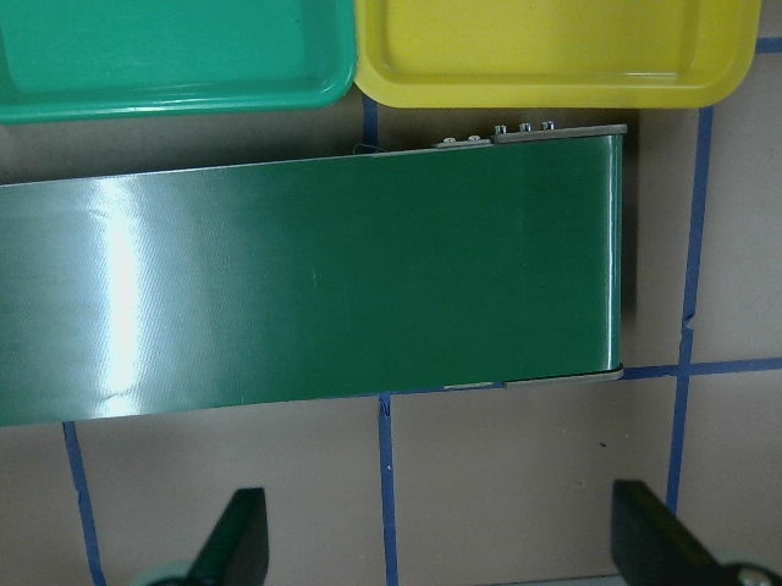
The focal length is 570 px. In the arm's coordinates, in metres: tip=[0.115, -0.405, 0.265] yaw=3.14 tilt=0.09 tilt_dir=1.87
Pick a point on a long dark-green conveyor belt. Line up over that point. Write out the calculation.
Long dark-green conveyor belt: pixel (433, 267)
Spot straight below the gripper: (404, 326)
Gap right in the picture ~ 0.019 m
Gap up in the picture ~ 0.038 m
Picture right, in the arm's axes = (cos(yaw), sin(yaw)) = (cos(3.14), sin(3.14)) = (-1.000, 0.002)
Picture up, in the arm's axes = (-sin(yaw), cos(yaw)) = (-0.002, -1.000)
Move = gap right * picture right + gap up * picture up = 0.019 * (-1.000, 0.002) + 0.038 * (-0.002, -1.000) = (-0.019, -0.038) m
Goal = tip + move = (0.115, -0.405) + (-0.019, -0.038) = (0.096, -0.443) m
Distance to move = sqrt((-0.019)**2 + (-0.038)**2) = 0.042 m
Lined up before moving (within 0.02 m)? 0.042 >= 0.02, so no
